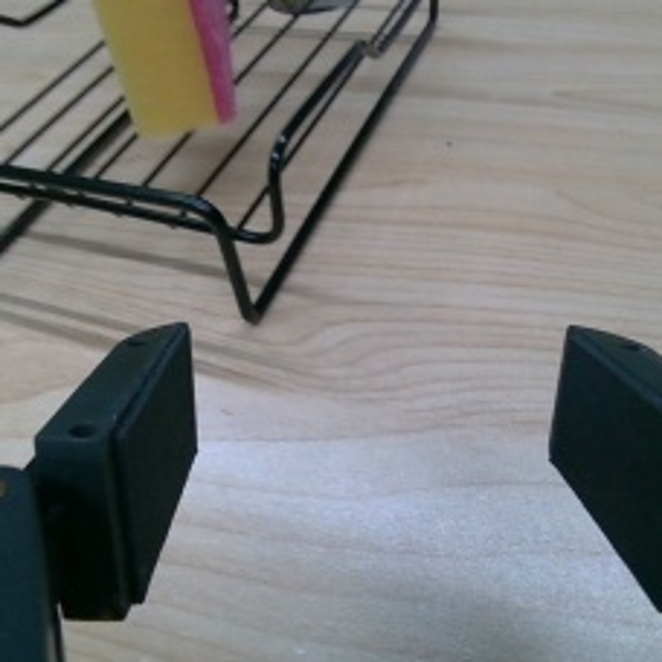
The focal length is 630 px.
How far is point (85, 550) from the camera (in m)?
0.07
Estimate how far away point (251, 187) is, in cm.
23.2
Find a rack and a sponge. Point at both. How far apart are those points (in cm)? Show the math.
Rack: pixel (62, 152), depth ≈ 26.2 cm
Sponge: pixel (169, 36), depth ≈ 17.1 cm
Offset across the image ≈ 6.7 cm
Depth offset = 26.2 − 17.1 = 9.1 cm
Distance = √(offset across the image² + depth offset²) = √(6.7² + 9.1²) = 11.3 cm
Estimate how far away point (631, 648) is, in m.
0.12
